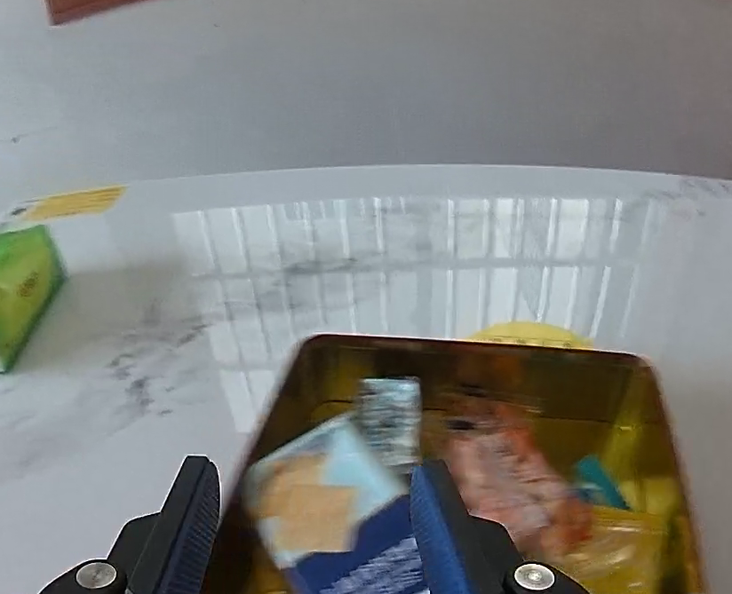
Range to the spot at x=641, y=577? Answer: 0.16 metres
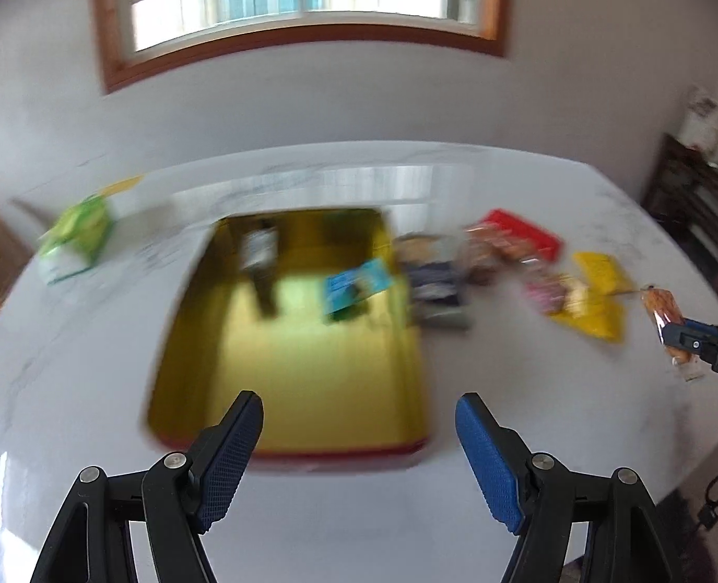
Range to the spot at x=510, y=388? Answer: 0.23 metres
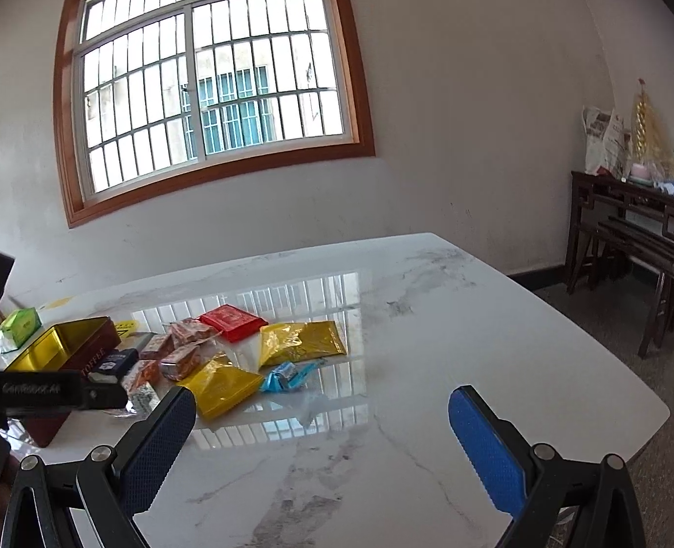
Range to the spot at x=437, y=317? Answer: 0.37 metres
